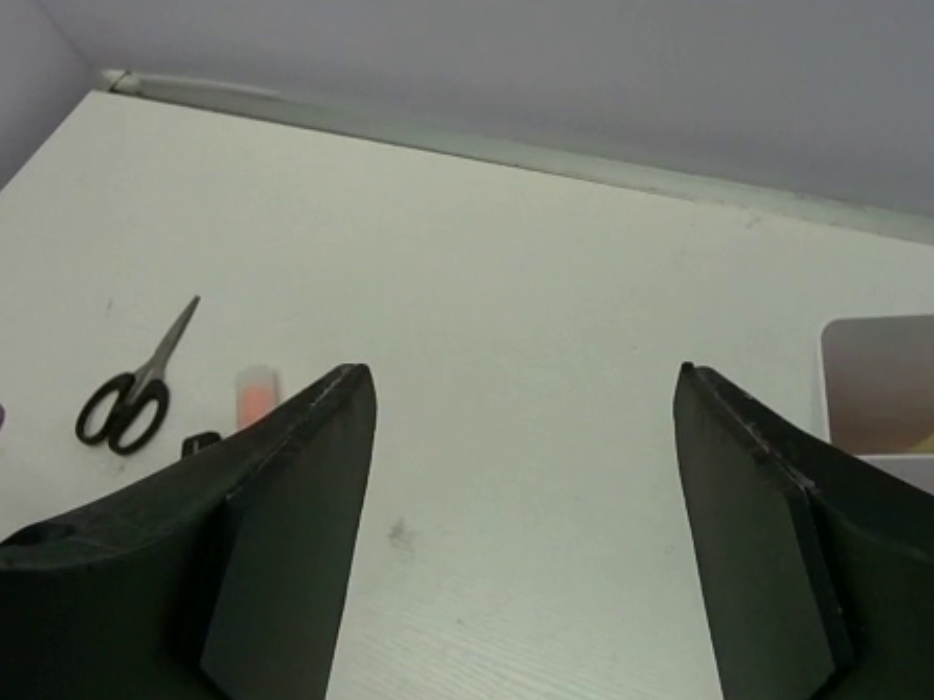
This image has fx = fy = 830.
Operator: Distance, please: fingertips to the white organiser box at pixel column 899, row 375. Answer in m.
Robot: 0.235 m.
